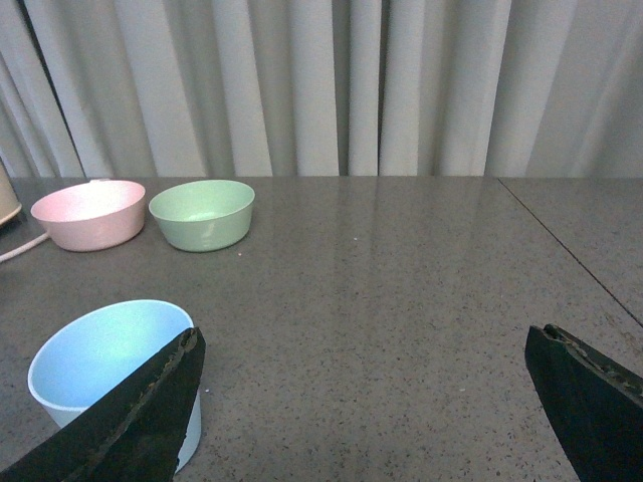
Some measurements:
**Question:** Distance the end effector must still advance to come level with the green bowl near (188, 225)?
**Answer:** About 29.2 centimetres.

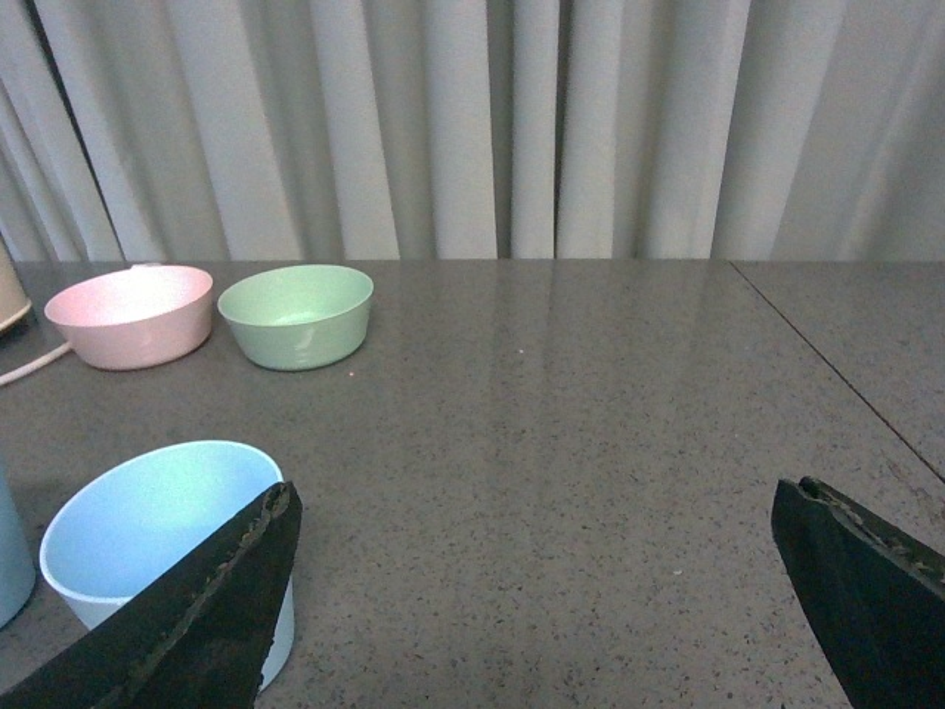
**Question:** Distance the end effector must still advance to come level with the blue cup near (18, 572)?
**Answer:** About 10.4 centimetres.

